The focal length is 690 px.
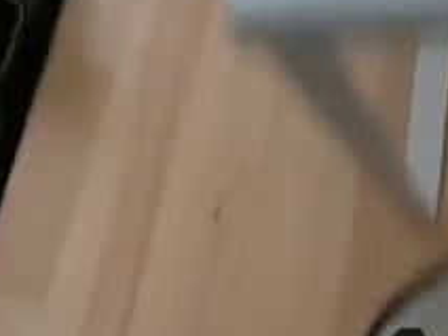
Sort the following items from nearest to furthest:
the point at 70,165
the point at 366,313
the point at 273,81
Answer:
the point at 366,313
the point at 273,81
the point at 70,165

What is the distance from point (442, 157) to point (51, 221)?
0.625 ft

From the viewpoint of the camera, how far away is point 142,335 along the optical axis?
1.004ft

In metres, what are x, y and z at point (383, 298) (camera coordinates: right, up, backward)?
(0.062, -0.051, -0.259)

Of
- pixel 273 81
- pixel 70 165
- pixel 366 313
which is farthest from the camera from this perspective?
pixel 70 165

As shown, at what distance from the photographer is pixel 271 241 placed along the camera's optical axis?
11.50 inches

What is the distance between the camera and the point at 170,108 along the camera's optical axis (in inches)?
13.54

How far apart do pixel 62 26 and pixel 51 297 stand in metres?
0.147

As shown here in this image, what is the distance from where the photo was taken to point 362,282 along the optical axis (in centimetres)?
26.6

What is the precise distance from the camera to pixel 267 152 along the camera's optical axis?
12.16 inches

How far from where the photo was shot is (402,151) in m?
0.278

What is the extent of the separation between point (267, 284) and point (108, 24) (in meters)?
0.171

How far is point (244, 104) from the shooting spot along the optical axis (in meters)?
0.324

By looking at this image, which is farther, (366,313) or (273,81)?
(273,81)

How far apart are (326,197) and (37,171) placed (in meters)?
0.156

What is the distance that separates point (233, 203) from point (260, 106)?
47 mm

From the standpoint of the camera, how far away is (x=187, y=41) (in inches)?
13.94

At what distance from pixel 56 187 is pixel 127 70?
0.067m

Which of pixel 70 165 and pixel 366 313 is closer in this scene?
pixel 366 313

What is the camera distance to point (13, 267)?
0.355m

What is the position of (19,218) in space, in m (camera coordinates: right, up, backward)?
(-0.096, -0.026, -0.364)

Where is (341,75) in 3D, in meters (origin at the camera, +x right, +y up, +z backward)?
(0.027, 0.021, -0.156)
